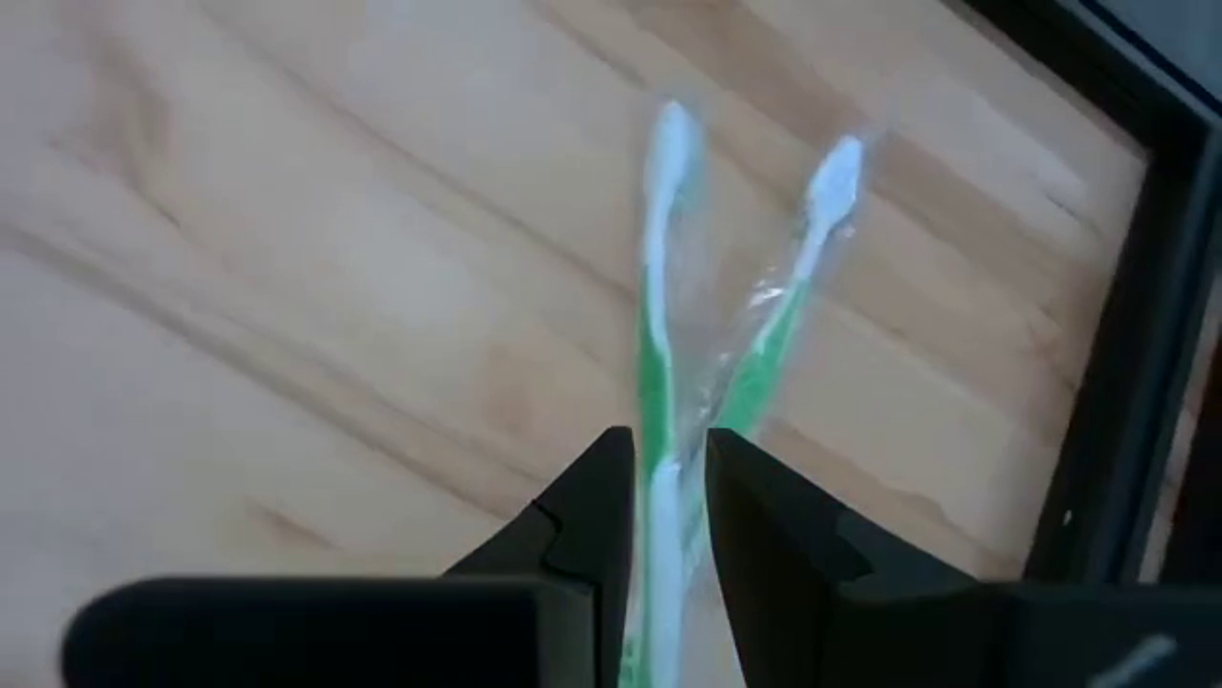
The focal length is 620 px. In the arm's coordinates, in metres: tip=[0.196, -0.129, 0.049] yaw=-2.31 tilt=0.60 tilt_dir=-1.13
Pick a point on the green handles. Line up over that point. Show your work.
Green handles: at (655, 450)
Where the gripper would land: (587, 455)
Error right in the picture: about 0.019 m
Error up in the picture: about 0.001 m
Picture right, in the arm's axes = (cos(yaw), sin(yaw)) = (cos(-2.31), sin(-2.31)) = (-0.674, -0.739)
Picture up, in the arm's axes = (-sin(yaw), cos(yaw)) = (0.739, -0.674)
Move = error right * picture right + error up * picture up = 0.019 * (-0.674, -0.739) + 0.001 * (0.739, -0.674) = (-0.012, -0.015) m
New position = tip + move = (0.196, -0.129) + (-0.012, -0.015) = (0.184, -0.144) m
Length of the move = sqrt((-0.012)^2 + (-0.015)^2) = 0.019 m
Lined up before the move (within 0.02 m)? 0.019 < 0.02, so yes
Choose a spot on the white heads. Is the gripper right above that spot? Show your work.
White heads: at (667, 142)
Where the gripper would land: (587, 455)
Error right in the picture: about 0.024 m
Error up in the picture: about 0.097 m
Picture right, in the arm's axes = (cos(yaw), sin(yaw)) = (cos(-2.31), sin(-2.31)) = (-0.674, -0.739)
Picture up, in the arm's axes = (-sin(yaw), cos(yaw)) = (0.739, -0.674)
Move = error right * picture right + error up * picture up = 0.024 * (-0.674, -0.739) + 0.097 * (0.739, -0.674) = (0.056, -0.083) m
New position = tip + move = (0.196, -0.129) + (0.056, -0.083) = (0.252, -0.212) m
Length of the move = sqrt(0.056^2 + (-0.083)^2) = 0.100 m
Lined up (within 0.02 m)? 0.100 >= 0.02, so no
